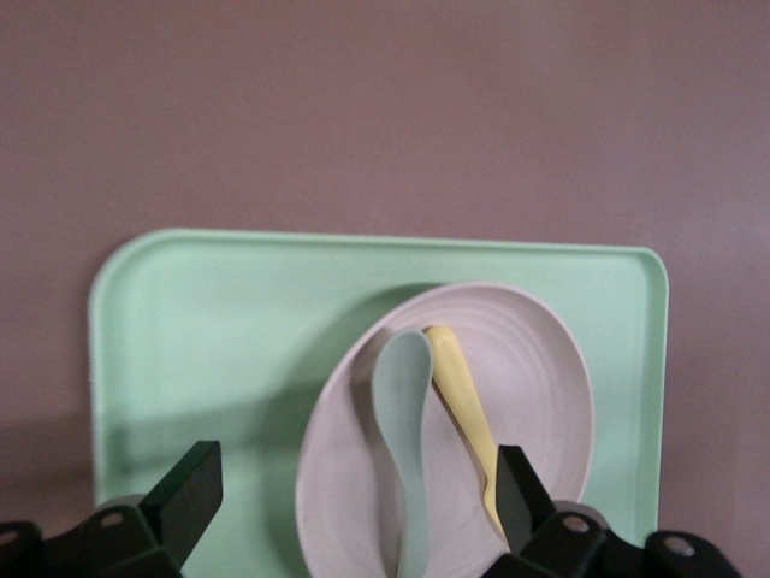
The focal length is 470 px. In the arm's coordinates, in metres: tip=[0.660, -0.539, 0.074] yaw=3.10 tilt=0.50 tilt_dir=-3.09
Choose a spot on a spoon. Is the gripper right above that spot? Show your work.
Spoon: at (404, 360)
Going straight down, the gripper lands at: (309, 427)
Offset right in the picture ≈ 0.053 m
Offset up in the picture ≈ 0.024 m
Picture right, in the arm's axes = (cos(yaw), sin(yaw)) = (cos(3.10), sin(3.10)) = (-0.999, 0.042)
Picture up, in the arm's axes = (-sin(yaw), cos(yaw)) = (-0.042, -0.999)
Move = offset right × picture right + offset up × picture up = 0.053 × (-0.999, 0.042) + 0.024 × (-0.042, -0.999) = (-0.054, -0.022) m
Target = tip + move = (0.660, -0.539) + (-0.054, -0.022) = (0.606, -0.561) m
Distance to move = √((-0.054)² + (-0.022)²) = 0.058 m
Lined up (within 0.02 m)? 0.058 ≥ 0.02, so no
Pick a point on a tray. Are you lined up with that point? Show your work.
Tray: at (220, 330)
Going straight down, the gripper lands at: (309, 427)
Offset right in the picture ≈ -0.034 m
Offset up in the picture ≈ 0.046 m
Picture right, in the arm's axes = (cos(yaw), sin(yaw)) = (cos(3.10), sin(3.10)) = (-0.999, 0.042)
Picture up, in the arm's axes = (-sin(yaw), cos(yaw)) = (-0.042, -0.999)
Move = offset right × picture right + offset up × picture up = -0.034 × (-0.999, 0.042) + 0.046 × (-0.042, -0.999) = (0.032, -0.047) m
Target = tip + move = (0.660, -0.539) + (0.032, -0.047) = (0.692, -0.586) m
Distance to move = √(0.032² + (-0.047)²) = 0.057 m
Lined up (within 0.02 m)? 0.057 ≥ 0.02, so no
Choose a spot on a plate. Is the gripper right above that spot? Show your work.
Plate: at (525, 360)
Going straight down, the gripper lands at: (309, 427)
Offset right in the picture ≈ 0.140 m
Offset up in the picture ≈ 0.015 m
Picture right, in the arm's axes = (cos(yaw), sin(yaw)) = (cos(3.10), sin(3.10)) = (-0.999, 0.042)
Picture up, in the arm's axes = (-sin(yaw), cos(yaw)) = (-0.042, -0.999)
Move = offset right × picture right + offset up × picture up = 0.140 × (-0.999, 0.042) + 0.015 × (-0.042, -0.999) = (-0.140, -0.009) m
Target = tip + move = (0.660, -0.539) + (-0.140, -0.009) = (0.520, -0.548) m
Distance to move = √((-0.140)² + (-0.009)²) = 0.140 m
Lined up (within 0.02 m)? 0.140 ≥ 0.02, so no
